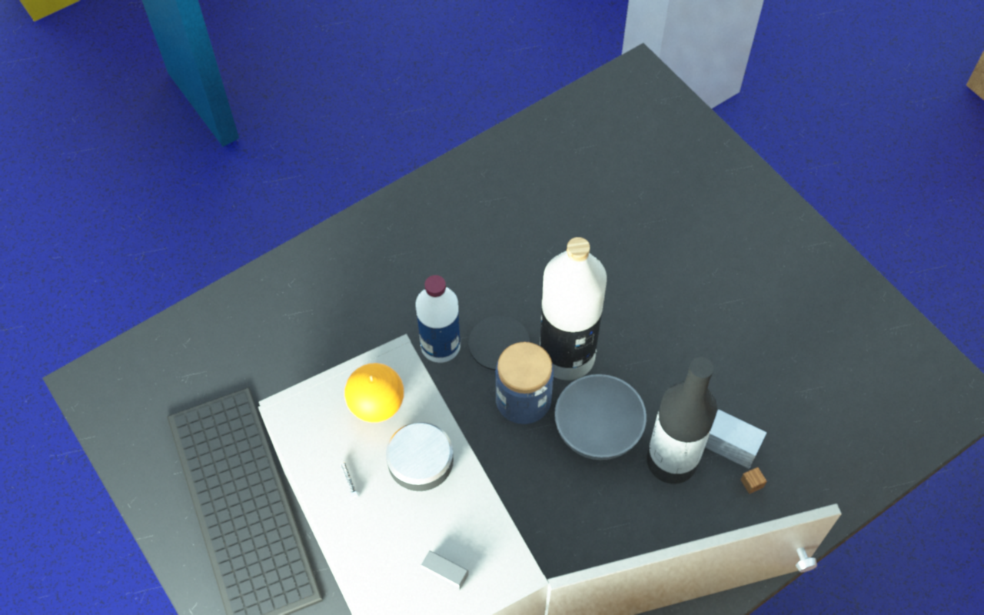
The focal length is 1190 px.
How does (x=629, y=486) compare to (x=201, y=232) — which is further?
(x=201, y=232)

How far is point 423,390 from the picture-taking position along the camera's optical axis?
5.210 feet

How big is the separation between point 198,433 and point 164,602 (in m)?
0.857

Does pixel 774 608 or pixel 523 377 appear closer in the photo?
pixel 523 377

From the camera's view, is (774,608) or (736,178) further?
(774,608)

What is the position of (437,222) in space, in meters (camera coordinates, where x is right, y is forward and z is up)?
(-0.092, 2.000, 0.143)

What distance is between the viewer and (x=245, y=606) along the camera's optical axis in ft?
5.430

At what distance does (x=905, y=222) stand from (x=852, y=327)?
3.900 feet

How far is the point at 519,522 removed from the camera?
1733 millimetres

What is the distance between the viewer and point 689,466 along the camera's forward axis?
1.710m

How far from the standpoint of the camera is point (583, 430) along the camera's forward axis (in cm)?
180.1

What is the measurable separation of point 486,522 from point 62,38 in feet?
7.780

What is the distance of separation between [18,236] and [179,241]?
404 millimetres

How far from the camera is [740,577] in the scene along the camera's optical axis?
5.383 ft

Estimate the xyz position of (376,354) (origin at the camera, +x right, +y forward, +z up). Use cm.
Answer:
(-15.7, 161.5, -6.3)

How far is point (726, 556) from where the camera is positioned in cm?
153.1

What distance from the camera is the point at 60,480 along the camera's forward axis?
2.627 meters

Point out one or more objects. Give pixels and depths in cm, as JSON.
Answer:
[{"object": "cube", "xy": [753, 480], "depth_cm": 173.7}, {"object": "bottle", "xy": [438, 320], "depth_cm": 175.4}]
